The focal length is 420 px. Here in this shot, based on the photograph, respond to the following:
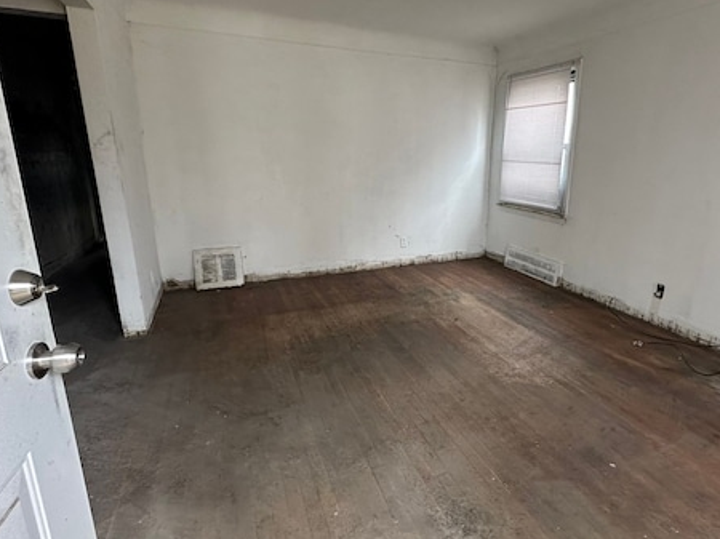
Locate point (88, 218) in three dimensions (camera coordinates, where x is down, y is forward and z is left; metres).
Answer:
(-0.73, 6.33, 3.66)

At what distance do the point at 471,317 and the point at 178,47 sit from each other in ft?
11.1

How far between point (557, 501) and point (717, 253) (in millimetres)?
2208

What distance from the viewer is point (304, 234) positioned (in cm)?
453

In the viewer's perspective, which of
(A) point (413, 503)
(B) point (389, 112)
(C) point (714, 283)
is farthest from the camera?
(B) point (389, 112)

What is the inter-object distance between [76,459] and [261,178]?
350 cm

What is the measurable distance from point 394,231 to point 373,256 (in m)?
0.38

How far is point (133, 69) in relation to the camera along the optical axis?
3671mm

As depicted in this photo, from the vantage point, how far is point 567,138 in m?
3.73

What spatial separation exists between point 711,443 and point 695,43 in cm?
259

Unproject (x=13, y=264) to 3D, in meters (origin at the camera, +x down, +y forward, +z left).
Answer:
(-0.01, 0.81, 0.59)

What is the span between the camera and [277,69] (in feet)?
13.2

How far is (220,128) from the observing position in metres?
4.01

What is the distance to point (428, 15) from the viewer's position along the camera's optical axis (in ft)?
11.8

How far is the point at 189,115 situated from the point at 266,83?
740mm

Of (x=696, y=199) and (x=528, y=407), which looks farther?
(x=696, y=199)

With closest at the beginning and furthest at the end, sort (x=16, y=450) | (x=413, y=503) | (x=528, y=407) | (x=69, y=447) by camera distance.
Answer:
(x=16, y=450), (x=69, y=447), (x=413, y=503), (x=528, y=407)

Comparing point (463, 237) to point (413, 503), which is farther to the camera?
point (463, 237)

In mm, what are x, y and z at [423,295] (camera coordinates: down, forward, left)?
(234, 3974, -633)

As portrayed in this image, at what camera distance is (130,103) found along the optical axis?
3.46m

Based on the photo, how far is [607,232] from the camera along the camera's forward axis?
343cm

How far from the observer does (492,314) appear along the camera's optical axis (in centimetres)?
346

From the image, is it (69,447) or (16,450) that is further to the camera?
(69,447)
